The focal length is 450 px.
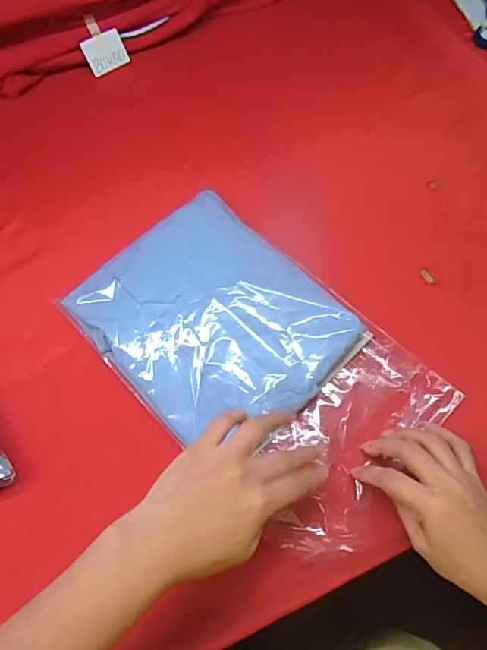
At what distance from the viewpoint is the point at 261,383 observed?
0.41 metres

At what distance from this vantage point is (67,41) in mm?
592

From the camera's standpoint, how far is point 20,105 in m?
0.59

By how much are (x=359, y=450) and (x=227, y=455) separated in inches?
5.97

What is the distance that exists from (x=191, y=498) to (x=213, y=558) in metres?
0.04

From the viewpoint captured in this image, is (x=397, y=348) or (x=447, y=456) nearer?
(x=447, y=456)

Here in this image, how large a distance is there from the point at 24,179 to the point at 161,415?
13.71 inches

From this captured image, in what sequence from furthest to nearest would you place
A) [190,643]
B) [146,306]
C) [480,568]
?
[146,306]
[190,643]
[480,568]

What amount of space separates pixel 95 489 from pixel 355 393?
25.8 centimetres

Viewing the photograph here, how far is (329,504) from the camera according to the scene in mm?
399

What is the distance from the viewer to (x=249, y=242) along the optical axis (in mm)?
473

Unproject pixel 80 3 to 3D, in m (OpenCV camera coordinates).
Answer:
(-0.208, -0.410, 0.577)

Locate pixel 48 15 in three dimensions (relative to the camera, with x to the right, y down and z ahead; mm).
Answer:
(-245, -388, 567)

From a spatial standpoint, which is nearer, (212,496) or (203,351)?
(212,496)

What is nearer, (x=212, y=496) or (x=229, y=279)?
(x=212, y=496)

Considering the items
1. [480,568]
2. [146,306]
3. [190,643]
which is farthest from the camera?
[146,306]

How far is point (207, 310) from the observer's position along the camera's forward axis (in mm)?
438

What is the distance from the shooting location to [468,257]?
509 millimetres

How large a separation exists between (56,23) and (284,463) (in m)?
0.60

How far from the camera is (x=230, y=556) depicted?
303 millimetres

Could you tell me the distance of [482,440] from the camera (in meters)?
0.44

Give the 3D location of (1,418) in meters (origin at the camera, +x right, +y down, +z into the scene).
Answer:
(-0.224, 0.086, 0.418)

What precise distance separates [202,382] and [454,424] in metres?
0.25
